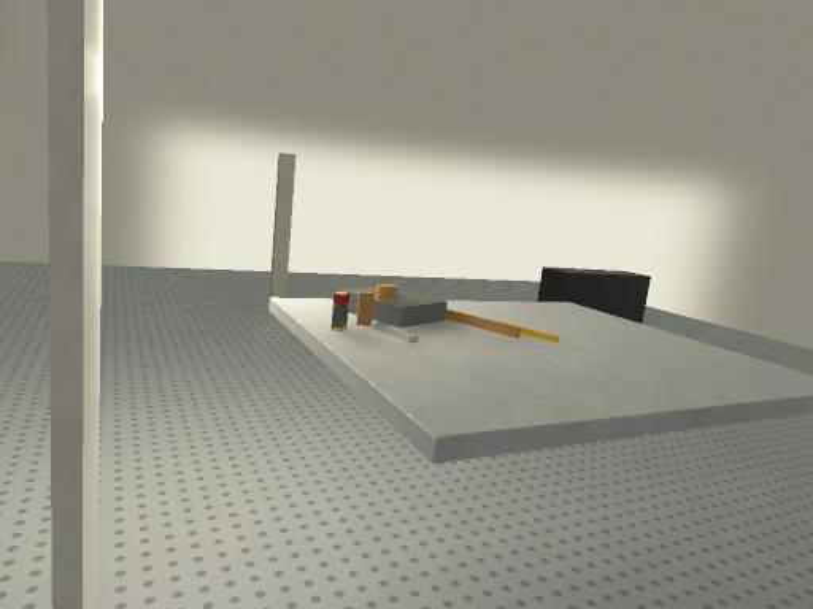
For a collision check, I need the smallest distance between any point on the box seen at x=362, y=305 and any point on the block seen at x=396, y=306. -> 3.1 cm
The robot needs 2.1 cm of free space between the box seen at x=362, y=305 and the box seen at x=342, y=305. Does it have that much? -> yep
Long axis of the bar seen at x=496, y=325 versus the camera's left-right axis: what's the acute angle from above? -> 40°
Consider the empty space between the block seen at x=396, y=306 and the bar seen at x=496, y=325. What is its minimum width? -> 1.3 cm
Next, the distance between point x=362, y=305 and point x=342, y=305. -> 7.0 cm
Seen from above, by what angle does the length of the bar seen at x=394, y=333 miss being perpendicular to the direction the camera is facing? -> 51°
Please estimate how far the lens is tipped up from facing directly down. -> 79°
